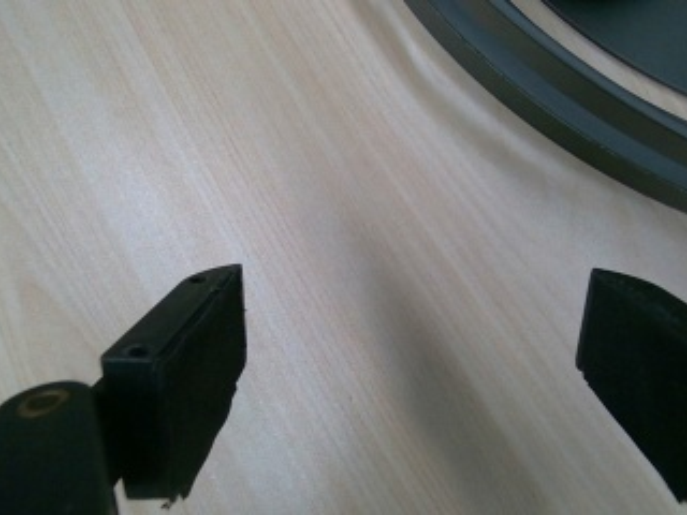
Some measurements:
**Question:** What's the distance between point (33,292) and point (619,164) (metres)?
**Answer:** 0.20 metres

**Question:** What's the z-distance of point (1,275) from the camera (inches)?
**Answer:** 7 inches

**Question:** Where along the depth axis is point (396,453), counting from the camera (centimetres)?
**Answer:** 15 centimetres

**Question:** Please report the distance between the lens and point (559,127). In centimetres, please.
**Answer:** 14 centimetres

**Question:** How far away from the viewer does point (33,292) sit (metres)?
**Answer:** 0.17 metres

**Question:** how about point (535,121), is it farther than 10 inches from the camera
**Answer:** No

